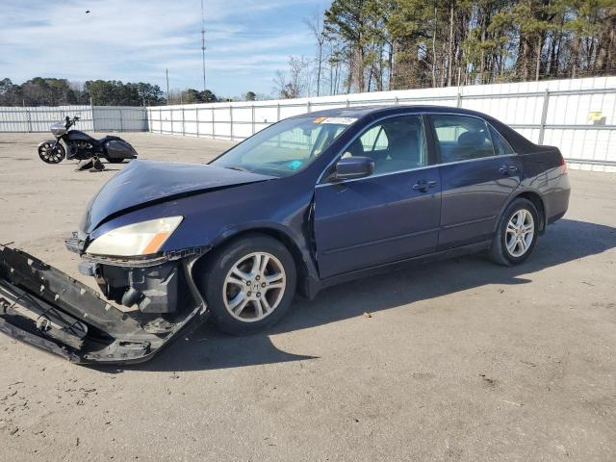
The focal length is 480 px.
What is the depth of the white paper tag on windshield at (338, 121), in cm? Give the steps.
Opposite edges: (314, 121), (355, 121)
True size ≈ 35.7 cm
Size in the image = 355 - 314 = 41 px
Distance = focal length * true size / size in the image = 480 * 35.7 / 41 = 418.0 cm
